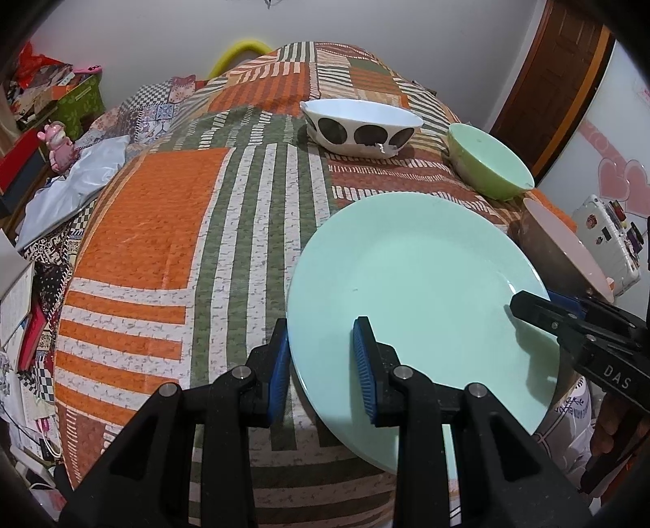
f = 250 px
(1) Tell me how far it is between the mint green plate at column 414, row 284 and the spot at pixel column 534, row 230.
A: 88 mm
B: 139 mm
Solution: B
(2) Tell me how far it is between the spot at pixel column 314, row 250 and the spot at pixel column 450, row 354.
A: 55 mm
B: 98 mm
C: 30 mm
Solution: B
(3) Tell me how far it is between the spot at pixel column 406, row 294 and the spot at pixel column 189, row 214.
A: 177 mm
B: 82 mm
C: 38 mm
D: 17 mm
Solution: A
(4) Tell me how far it is between the spot at pixel column 427, row 165 and the spot at pixel column 336, row 442.
A: 626 mm
B: 285 mm
Solution: B
(5) Is the separation between the spot at pixel column 189, row 214 and the camera under 300 mm?
A: Yes
B: No
Solution: A
(6) how far away is the mint green plate at column 414, row 284 from the camera in this shot
A: 73 mm
B: 147 mm
Solution: B
(7) When you look at this picture and think about how far things are from the camera, which would you say is nearer, the spot at pixel column 534, row 230 or the spot at pixel column 314, row 250?
A: the spot at pixel column 314, row 250
B: the spot at pixel column 534, row 230
Solution: A
(8) Going by depth from the camera, is the spot at pixel column 427, row 165 the nearer one relative to the spot at pixel column 406, row 294?
A: Yes
B: No
Solution: B
